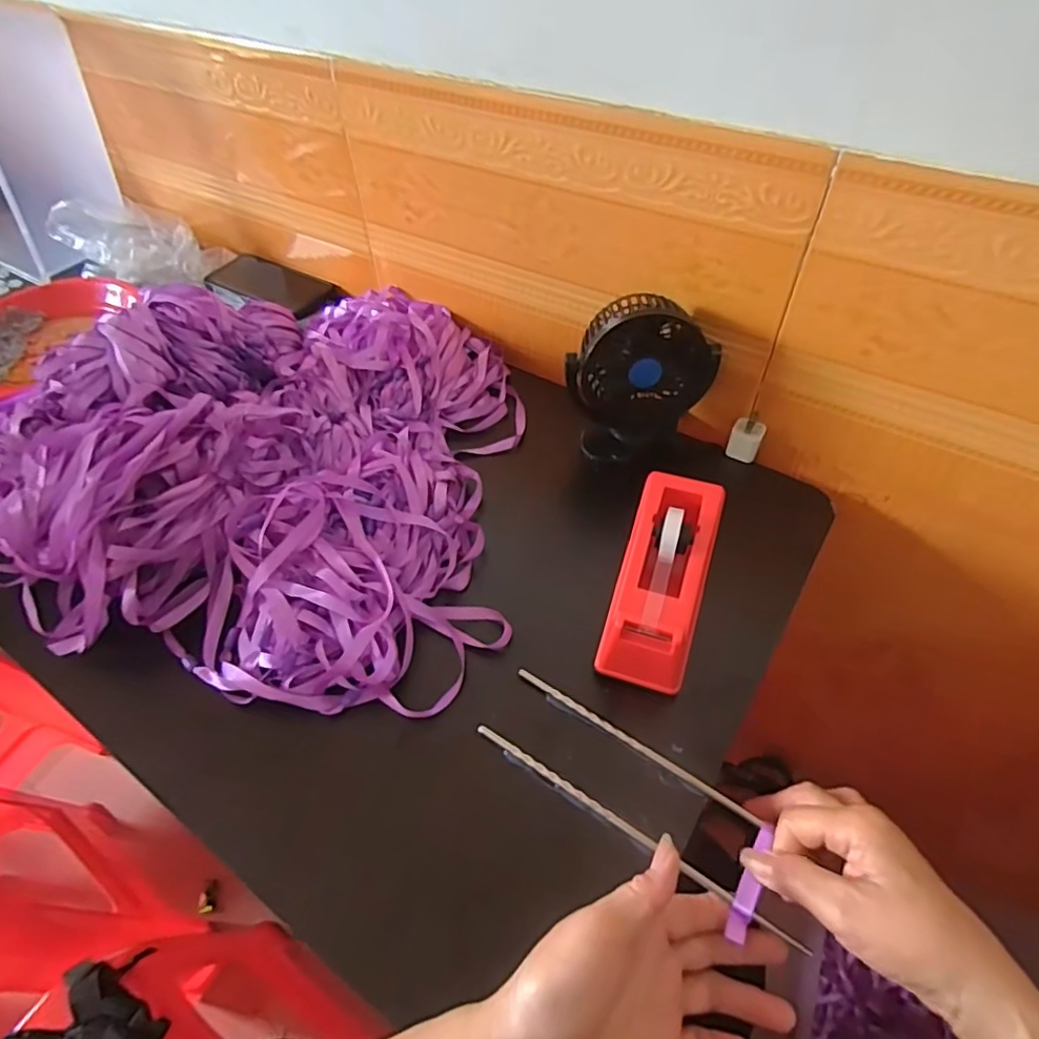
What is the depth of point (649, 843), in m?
0.374
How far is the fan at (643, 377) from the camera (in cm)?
54.4
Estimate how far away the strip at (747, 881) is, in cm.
35.5
